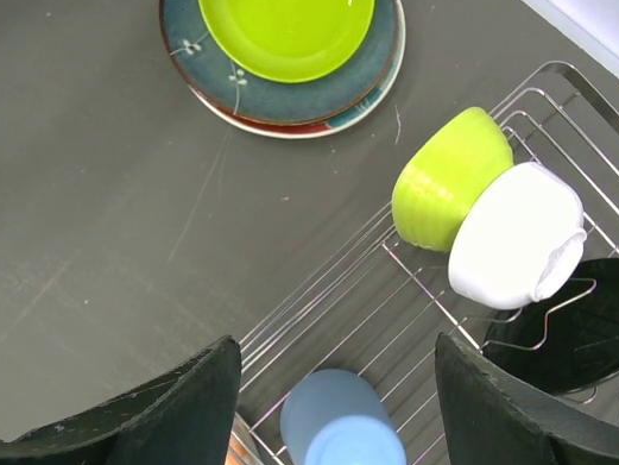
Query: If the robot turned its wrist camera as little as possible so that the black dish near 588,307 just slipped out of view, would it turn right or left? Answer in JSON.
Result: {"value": "left"}
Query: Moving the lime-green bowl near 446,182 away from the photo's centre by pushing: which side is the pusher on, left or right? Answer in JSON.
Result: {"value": "left"}
